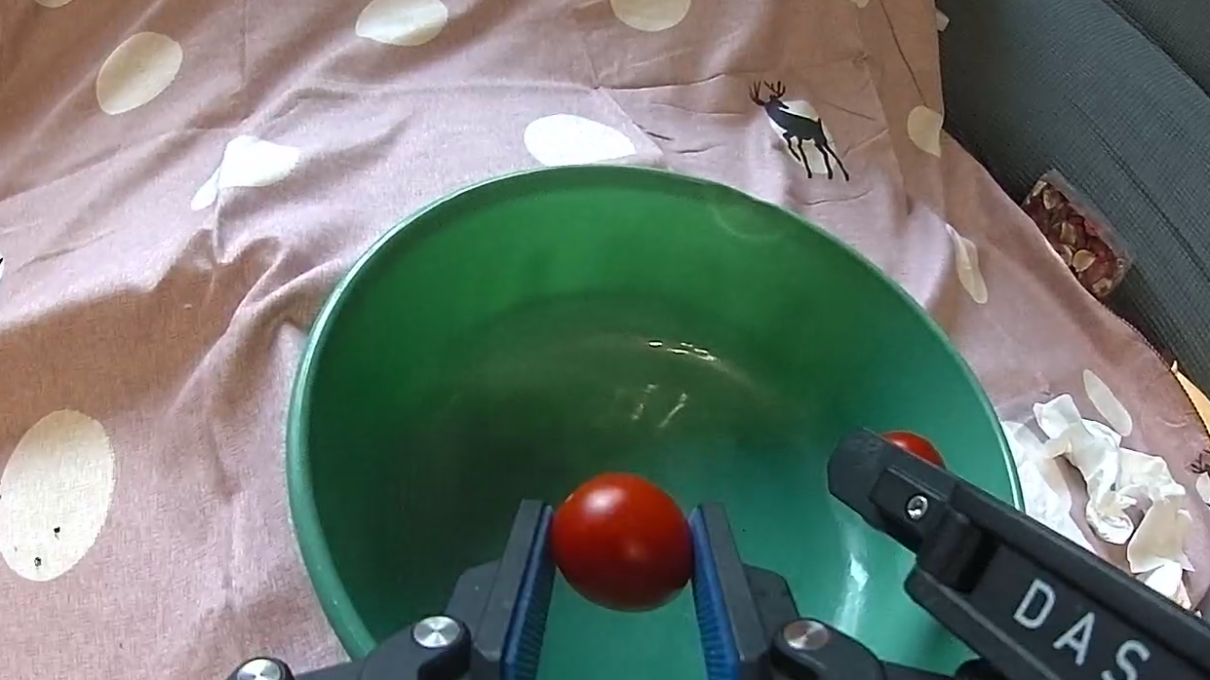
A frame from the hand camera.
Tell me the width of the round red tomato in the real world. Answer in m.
0.025 meters

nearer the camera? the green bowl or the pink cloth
The green bowl

